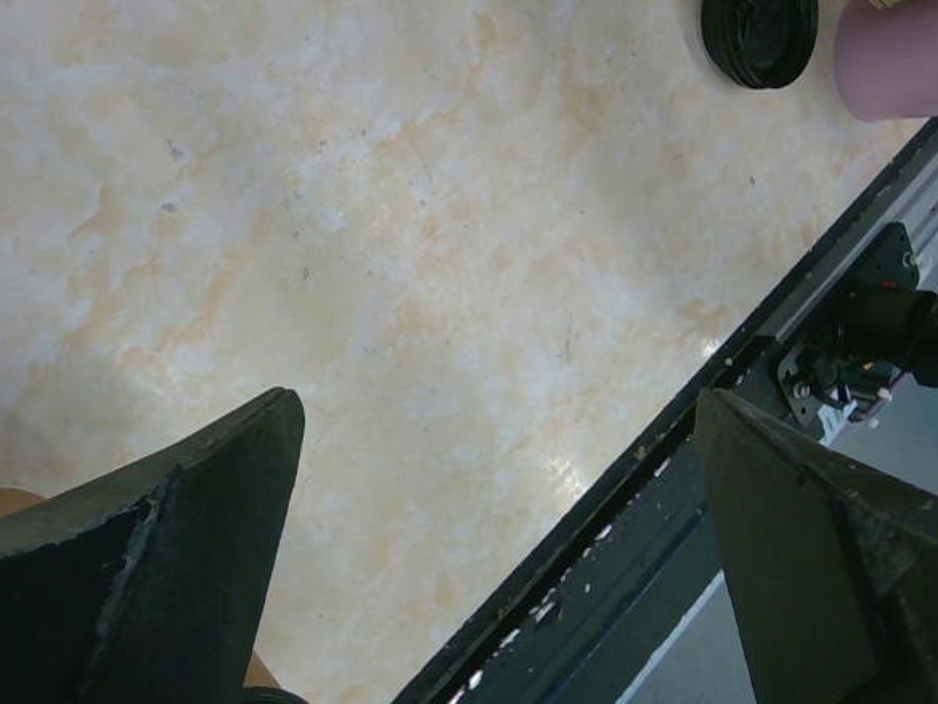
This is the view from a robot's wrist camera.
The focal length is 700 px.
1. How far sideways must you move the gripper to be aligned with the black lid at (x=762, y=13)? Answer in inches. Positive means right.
7.0
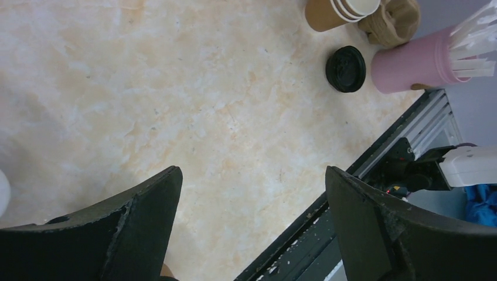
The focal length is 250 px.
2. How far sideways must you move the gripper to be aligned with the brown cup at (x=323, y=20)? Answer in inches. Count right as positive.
5.0
